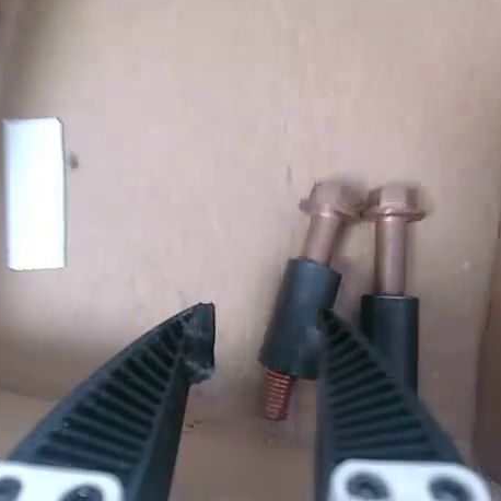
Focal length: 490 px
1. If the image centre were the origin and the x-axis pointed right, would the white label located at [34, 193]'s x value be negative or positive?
Negative.
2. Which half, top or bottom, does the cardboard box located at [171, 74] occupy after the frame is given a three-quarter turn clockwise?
Bottom.
